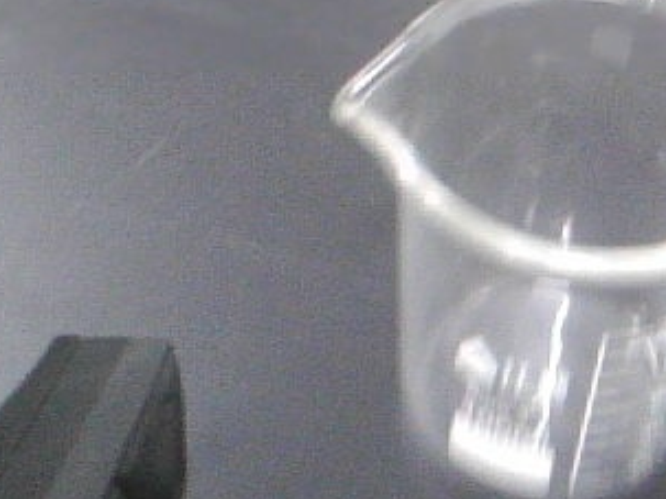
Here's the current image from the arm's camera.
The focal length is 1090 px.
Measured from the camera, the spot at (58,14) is 29 cm away.
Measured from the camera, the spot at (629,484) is 20 cm away.
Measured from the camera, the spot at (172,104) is 27 cm away.
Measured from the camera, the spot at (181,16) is 29 cm away.
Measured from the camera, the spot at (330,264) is 24 cm away.
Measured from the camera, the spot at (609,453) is 21 cm away.
